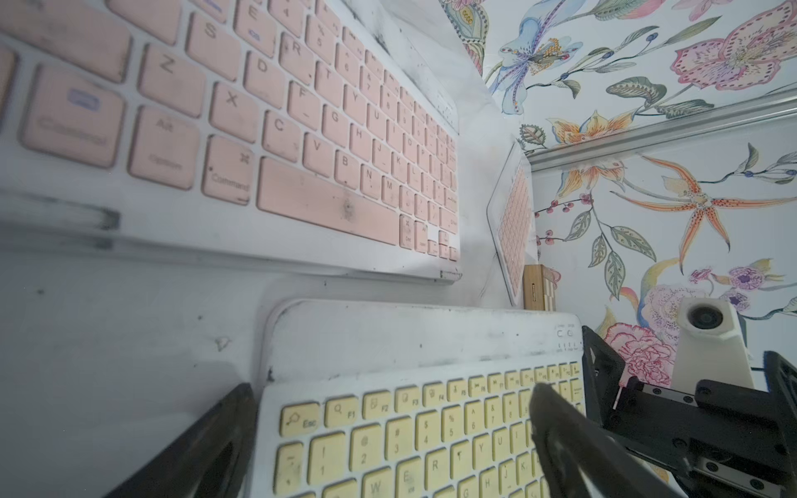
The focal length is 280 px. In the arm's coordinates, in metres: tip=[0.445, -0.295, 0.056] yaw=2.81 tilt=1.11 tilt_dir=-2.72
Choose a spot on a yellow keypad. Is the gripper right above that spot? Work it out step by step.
Yellow keypad: at (300, 417)
Going straight down, the gripper lands at: (338, 387)
Offset right in the picture ≈ -0.013 m
Offset up in the picture ≈ -0.008 m
Picture right, in the arm's axes = (cos(yaw), sin(yaw)) = (cos(2.81), sin(2.81)) = (-0.946, 0.326)
Picture up, in the arm's axes = (-sin(yaw), cos(yaw)) = (-0.326, -0.946)
Move = offset right * picture right + offset up * picture up = -0.013 * (-0.946, 0.326) + (-0.008) * (-0.326, -0.946) = (0.015, 0.003) m
Target = tip + move = (0.445, -0.295) + (0.015, 0.003) = (0.460, -0.292) m
Distance to move = sqrt(0.015^2 + 0.003^2) = 0.015 m
Lined up (within 0.02 m)? 0.015 < 0.02, so yes
